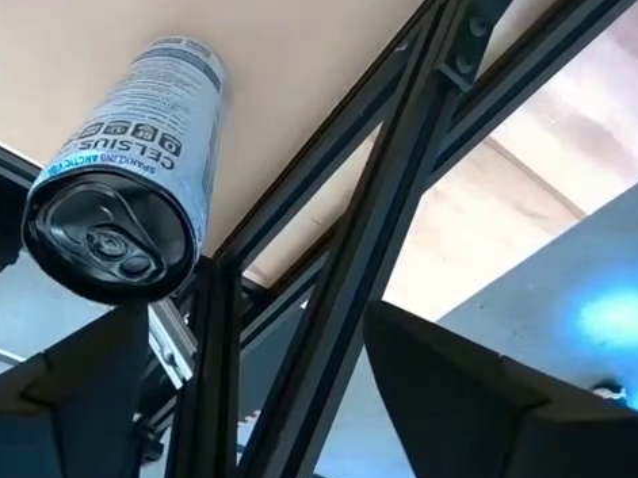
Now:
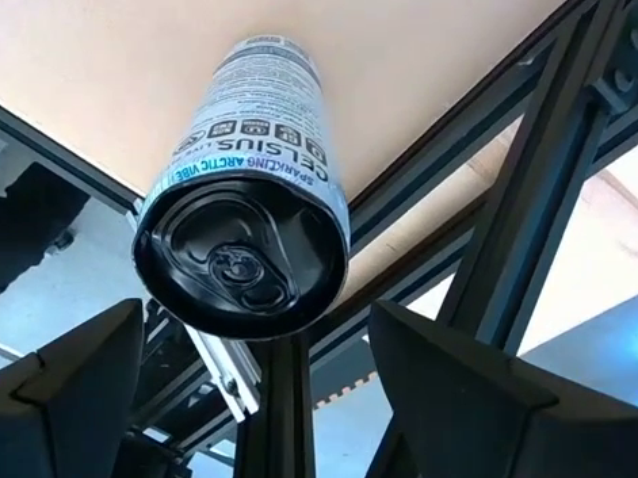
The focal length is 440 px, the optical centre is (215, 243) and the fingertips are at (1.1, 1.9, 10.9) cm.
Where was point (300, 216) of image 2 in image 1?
[150, 200]
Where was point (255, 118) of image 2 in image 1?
[120, 119]
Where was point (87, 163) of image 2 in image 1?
[25, 161]
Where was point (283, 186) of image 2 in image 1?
[128, 176]
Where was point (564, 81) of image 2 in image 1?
[420, 67]
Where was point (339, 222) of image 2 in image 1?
[181, 204]
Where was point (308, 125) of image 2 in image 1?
[172, 121]
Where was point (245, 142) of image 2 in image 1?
[102, 142]
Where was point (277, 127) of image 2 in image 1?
[136, 127]
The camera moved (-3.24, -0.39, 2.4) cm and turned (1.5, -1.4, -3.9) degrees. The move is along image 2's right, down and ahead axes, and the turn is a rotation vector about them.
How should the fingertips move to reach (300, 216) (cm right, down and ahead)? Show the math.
In image 1: (150, 200)
Lens distortion: small
Without the rotation = (150, 200) rotated by (-1.5, 1.4, 3.9) degrees = (164, 208)
Parallax in x = 164 - 300 = -136 px
Pixels from centre = 164 - 215 = -51 px
Depth = (focal length * move right - pixels from centre * move ahead) / parallax = (440 * (-3.24) - (-51) * 2.4) / (-136) = (-1425.6 - (-122.4)) / (-136) = -1303.2 / (-136) = 9.6 cm
Right of the camera = (x - centre x) * depth / focal length = (300 - 215) * 9.6 / 440 = 1.9 cm
Down from the camera = (y - centre y) * depth / focal length = (216 - 243) * 9.6 / 440 = -0.6 cm
Offset = (right, down, depth) - fingertips = (1.9, -0.6, 9.6) - (1.1, 1.9, 10.9) = (0.8, -2.5, -1.3) cm
Between the fingers? no
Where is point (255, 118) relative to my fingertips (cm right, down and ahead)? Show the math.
In image 1: (120, 119)
Lens distortion: small
Without the rotation = (120, 119) rotated by (-1.5, 1.4, 3.9) degrees = (140, 126)
Parallax in x = 140 - 255 = -115 px
Pixels from centre = 140 - 215 = -75 px
Depth = (focal length * move right - pixels from centre * move ahead) / parallax = (440 * (-3.24) - (-75) * 2.4) / (-115) = (-1425.6 - (-180)) / (-115) = -1245.6 / (-115) = 10.8 cm
Right of the camera = (x - centre x) * depth / focal length = (255 - 215) * 10.8 / 440 = 1.0 cm
Down from the camera = (y - centre y) * depth / focal length = (118 - 243) * 10.8 / 440 = -3.1 cm
Offset = (right, down, depth) - fingertips = (1.0, -3.1, 10.8) - (1.1, 1.9, 10.9) = (-0.1, -5.0, -0.1) cm
Between the fingers? no
